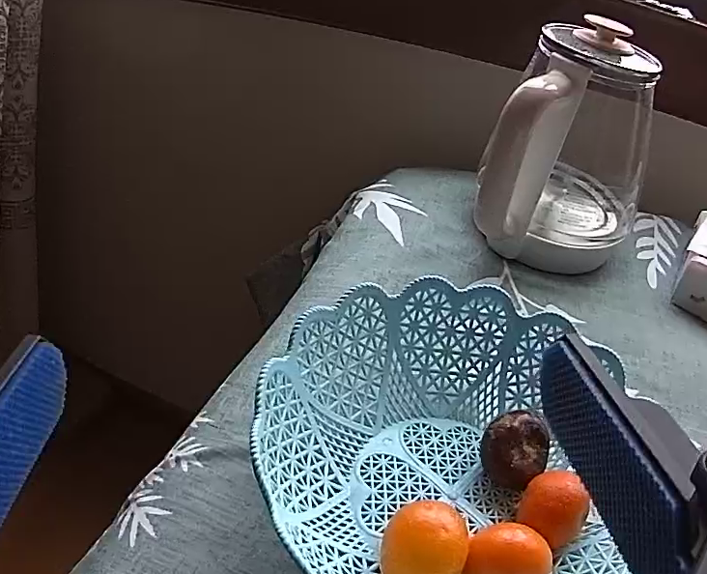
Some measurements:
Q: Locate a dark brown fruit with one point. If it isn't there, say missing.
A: (514,447)
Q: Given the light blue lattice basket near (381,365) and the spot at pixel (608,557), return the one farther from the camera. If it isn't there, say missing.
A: The light blue lattice basket near (381,365).
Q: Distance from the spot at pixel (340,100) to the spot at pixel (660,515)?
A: Around 27.5 inches.
